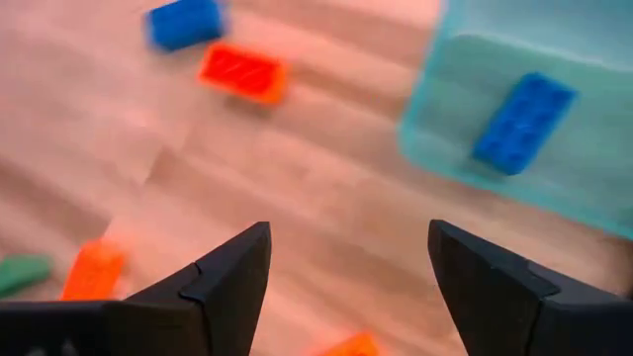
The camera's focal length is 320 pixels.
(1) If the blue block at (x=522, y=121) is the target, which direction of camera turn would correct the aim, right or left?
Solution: right
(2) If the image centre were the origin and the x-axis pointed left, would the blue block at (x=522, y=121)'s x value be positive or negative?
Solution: negative
